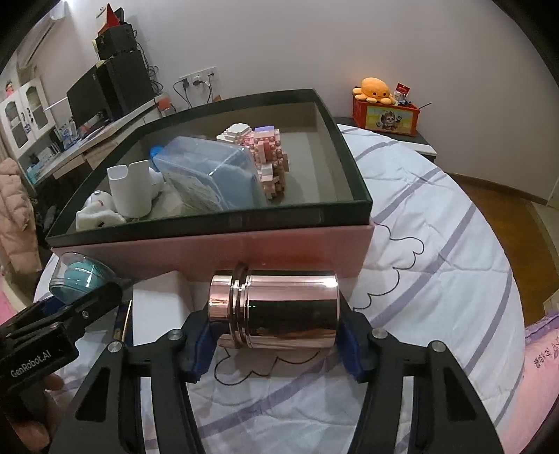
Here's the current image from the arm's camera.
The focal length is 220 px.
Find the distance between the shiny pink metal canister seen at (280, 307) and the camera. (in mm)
~87 mm
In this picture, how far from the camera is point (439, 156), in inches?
~41.9 in
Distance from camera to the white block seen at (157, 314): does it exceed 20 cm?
no
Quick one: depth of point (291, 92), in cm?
~23.1 cm
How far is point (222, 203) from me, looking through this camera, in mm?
~124 mm
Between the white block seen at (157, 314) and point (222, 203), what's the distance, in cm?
~7.7 cm
